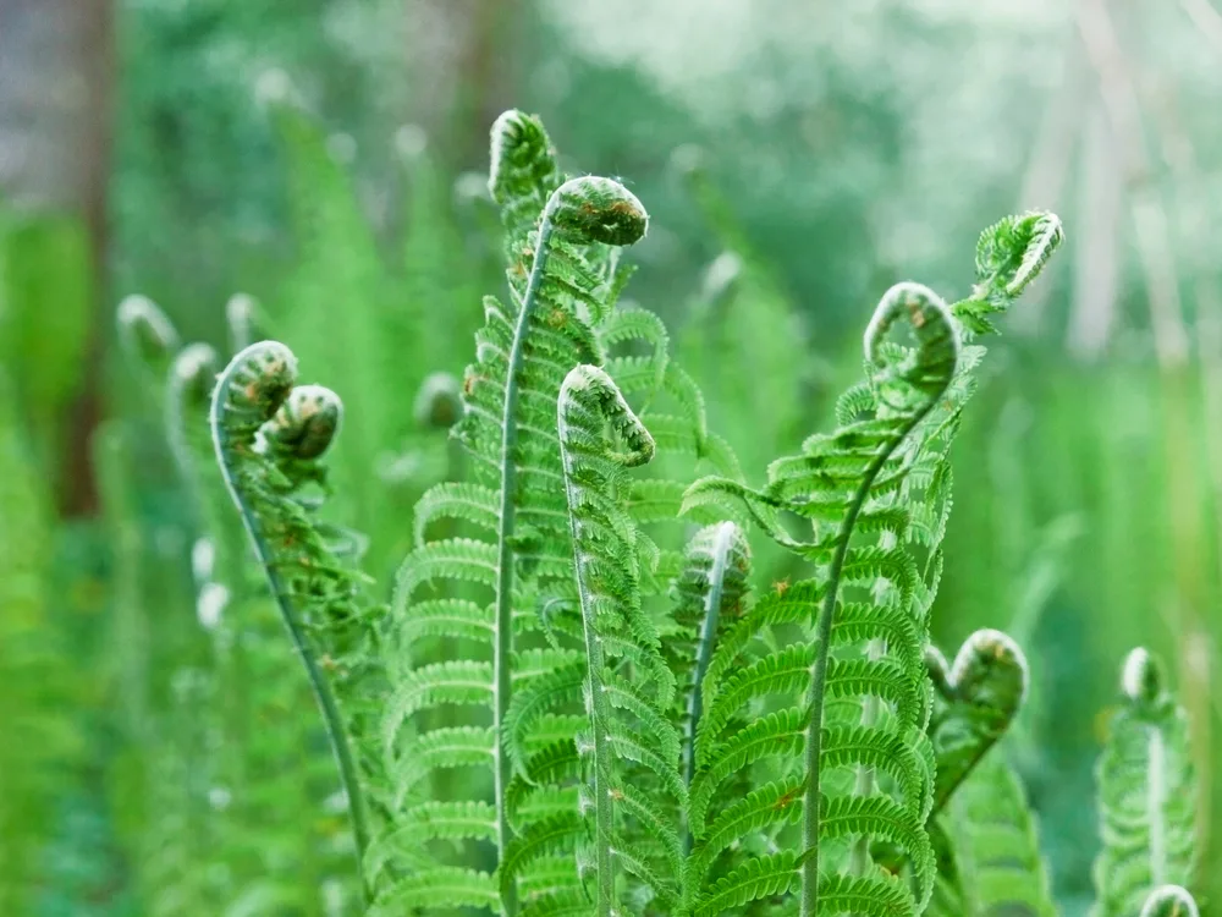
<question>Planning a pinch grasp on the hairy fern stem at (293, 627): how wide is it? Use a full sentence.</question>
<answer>The physical width of the hairy fern stem at (293, 627) comes out to 7 mm.</answer>
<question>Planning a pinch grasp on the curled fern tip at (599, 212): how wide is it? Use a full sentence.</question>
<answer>The physical width of the curled fern tip at (599, 212) comes out to 24 mm.</answer>
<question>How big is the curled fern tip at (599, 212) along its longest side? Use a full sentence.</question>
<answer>At full length, the curled fern tip at (599, 212) measures close to 36 mm.</answer>
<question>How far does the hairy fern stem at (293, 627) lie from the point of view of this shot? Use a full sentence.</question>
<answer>Seen from the camera, the hairy fern stem at (293, 627) lies at a depth of 836 mm.</answer>
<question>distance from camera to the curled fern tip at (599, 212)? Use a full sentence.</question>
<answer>The camera depth at the curled fern tip at (599, 212) is 703 mm.</answer>
